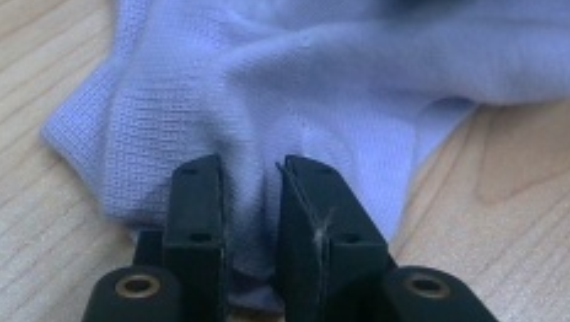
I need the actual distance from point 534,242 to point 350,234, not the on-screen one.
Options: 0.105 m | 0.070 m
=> 0.070 m
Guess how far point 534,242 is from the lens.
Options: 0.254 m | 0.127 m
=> 0.127 m
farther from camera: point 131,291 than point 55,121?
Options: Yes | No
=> No
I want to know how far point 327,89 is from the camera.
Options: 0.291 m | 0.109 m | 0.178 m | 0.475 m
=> 0.109 m
